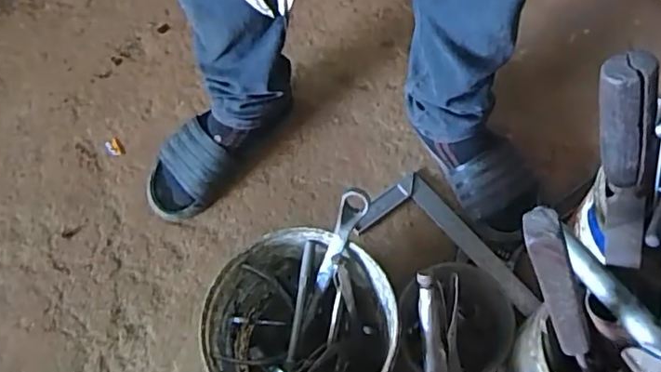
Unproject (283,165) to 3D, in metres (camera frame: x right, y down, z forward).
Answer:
(-0.070, -0.031, 0.861)

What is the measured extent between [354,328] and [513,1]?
39.8 centimetres

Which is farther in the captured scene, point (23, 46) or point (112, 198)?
point (23, 46)

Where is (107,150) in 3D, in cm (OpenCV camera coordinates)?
(-33.8, -5.4, 88.8)

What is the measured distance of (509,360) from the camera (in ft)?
2.149

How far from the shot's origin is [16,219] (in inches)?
33.23

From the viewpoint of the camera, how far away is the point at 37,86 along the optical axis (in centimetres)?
94.8

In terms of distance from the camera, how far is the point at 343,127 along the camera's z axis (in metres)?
0.880

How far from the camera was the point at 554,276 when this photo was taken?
41.5 cm

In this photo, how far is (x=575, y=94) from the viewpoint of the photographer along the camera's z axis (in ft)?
2.893

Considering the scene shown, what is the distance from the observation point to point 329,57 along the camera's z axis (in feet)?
3.101

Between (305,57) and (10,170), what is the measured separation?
18.96 inches

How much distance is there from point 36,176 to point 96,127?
0.366 ft

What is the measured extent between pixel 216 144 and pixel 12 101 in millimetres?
381

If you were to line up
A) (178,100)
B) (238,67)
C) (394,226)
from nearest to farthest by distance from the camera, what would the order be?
(238,67), (394,226), (178,100)

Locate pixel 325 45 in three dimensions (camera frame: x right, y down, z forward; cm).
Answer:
(-0.7, -23.2, 95.4)

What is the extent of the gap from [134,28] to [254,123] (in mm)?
342

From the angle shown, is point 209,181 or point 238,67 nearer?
point 238,67

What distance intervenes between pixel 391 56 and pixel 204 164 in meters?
0.348

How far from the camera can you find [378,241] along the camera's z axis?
80.5 centimetres

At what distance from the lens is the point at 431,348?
581mm

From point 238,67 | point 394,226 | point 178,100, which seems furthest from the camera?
point 178,100
